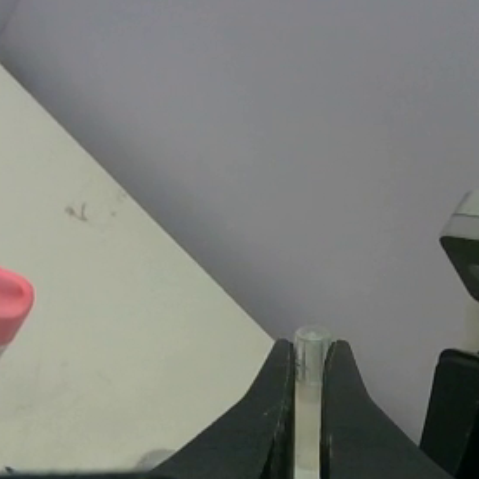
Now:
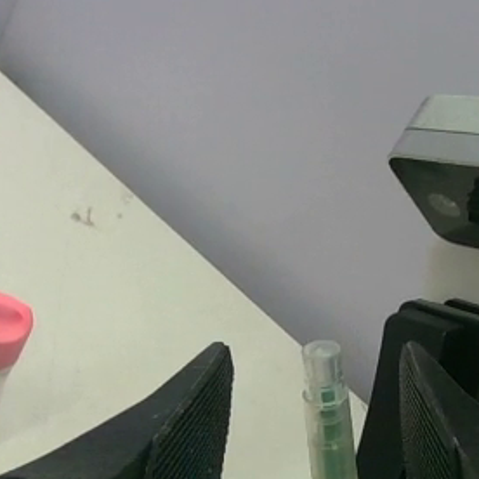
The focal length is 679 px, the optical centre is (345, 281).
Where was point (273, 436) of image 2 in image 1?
hidden
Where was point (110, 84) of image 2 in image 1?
[110, 83]
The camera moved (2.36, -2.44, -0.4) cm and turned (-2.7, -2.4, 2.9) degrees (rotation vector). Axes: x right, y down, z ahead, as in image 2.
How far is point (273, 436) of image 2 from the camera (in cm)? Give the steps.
Same point in image 1: hidden, so can't triangulate
Depth by eye ~ 64.8 cm
